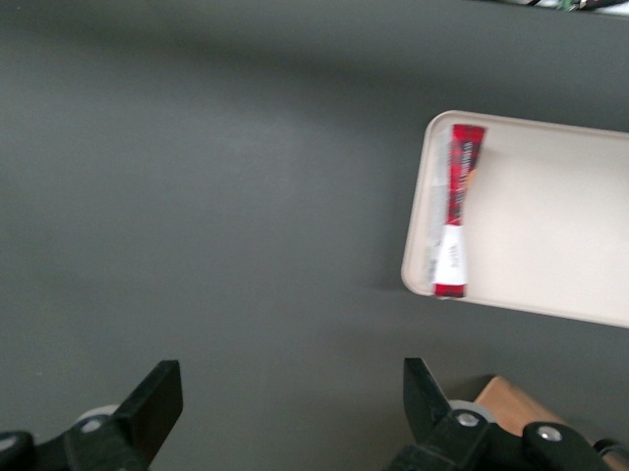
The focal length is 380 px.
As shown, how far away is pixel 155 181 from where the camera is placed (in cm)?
58.7

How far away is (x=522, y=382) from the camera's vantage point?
573 millimetres

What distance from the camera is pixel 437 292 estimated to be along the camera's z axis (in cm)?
46.8

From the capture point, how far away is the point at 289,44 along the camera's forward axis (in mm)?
546

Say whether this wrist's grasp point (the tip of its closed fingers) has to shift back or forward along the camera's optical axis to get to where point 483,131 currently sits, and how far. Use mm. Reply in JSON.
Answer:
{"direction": "forward", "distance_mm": 280}

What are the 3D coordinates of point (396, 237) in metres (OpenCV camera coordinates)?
(0.117, -0.004, 0.564)

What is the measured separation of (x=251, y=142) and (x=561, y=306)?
517mm

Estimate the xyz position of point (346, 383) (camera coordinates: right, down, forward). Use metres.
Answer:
(0.045, 0.224, 0.598)

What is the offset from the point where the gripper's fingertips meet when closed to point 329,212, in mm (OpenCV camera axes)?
(30, -94, 405)

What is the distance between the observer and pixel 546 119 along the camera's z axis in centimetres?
52.8

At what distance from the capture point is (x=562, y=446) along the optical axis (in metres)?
0.090

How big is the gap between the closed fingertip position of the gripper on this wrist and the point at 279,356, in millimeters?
461

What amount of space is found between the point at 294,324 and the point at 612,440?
1.655 feet

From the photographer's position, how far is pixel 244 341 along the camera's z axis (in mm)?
605

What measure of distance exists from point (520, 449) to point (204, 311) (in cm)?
56.1

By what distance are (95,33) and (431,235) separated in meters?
0.582

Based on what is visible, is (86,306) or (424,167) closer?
(424,167)

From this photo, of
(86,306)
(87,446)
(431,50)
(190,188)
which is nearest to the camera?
(87,446)

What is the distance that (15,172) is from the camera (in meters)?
0.606

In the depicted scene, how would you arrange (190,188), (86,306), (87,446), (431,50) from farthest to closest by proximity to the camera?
(86,306), (190,188), (431,50), (87,446)

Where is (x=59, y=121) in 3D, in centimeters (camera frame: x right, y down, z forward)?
(-40.2, -18.6, 58.9)

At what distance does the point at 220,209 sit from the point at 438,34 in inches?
15.80

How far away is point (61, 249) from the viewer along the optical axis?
0.614 m

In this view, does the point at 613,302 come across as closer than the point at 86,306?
Yes

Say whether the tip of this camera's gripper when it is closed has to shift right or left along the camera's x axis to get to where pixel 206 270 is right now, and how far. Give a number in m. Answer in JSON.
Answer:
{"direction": "left", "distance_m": 0.161}

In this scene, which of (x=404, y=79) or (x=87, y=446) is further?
(x=404, y=79)

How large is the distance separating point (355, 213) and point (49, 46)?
0.529 m
